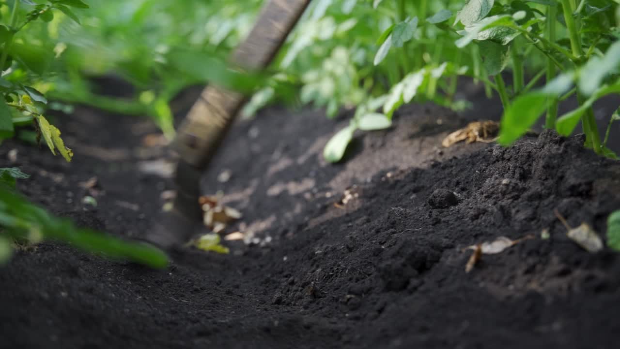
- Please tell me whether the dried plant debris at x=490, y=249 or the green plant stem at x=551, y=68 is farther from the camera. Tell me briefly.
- I'd go with the green plant stem.
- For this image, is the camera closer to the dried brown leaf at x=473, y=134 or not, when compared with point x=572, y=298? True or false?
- false
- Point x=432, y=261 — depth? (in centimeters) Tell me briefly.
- Point x=432, y=261 sits about 50.9 centimeters away.
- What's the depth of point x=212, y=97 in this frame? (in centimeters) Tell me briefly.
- Depth: 77.9 centimeters.
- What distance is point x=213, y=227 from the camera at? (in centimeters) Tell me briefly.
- Roughly 86.9 centimeters from the viewpoint.
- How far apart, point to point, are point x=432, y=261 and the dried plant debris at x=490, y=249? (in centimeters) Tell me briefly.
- Best guess: 4.1 centimeters.
